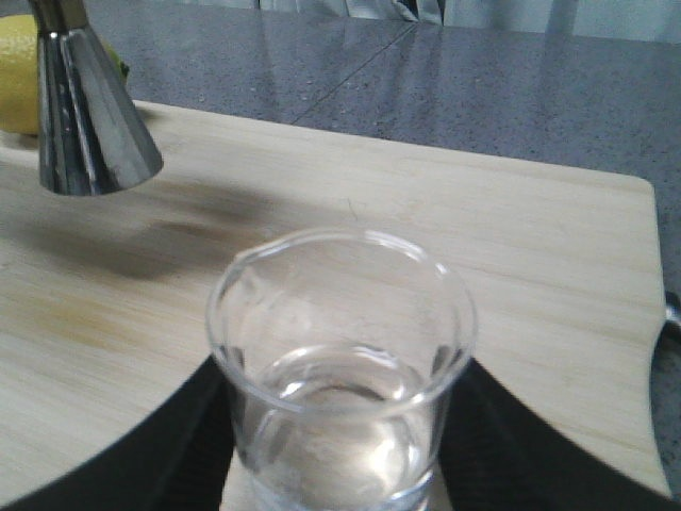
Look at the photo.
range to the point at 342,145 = 28.7 cm
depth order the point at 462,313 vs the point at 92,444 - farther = the point at 462,313
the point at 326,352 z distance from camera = 15.1 cm
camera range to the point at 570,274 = 19.1 cm
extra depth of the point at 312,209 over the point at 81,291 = 4.2 cm
